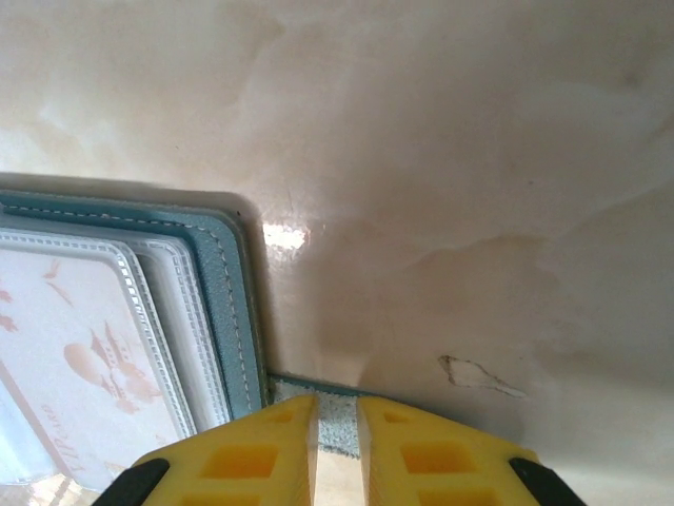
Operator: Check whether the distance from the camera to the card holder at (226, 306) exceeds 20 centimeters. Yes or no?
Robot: no
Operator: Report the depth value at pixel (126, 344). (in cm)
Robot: 8.6 centimeters
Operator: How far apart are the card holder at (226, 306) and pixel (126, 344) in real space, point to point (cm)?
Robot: 2.5 centimeters
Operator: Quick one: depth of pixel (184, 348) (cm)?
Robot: 8.5 centimeters
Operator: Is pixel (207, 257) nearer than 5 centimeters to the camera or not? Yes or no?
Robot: no
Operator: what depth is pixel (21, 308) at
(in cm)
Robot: 9.0 centimeters
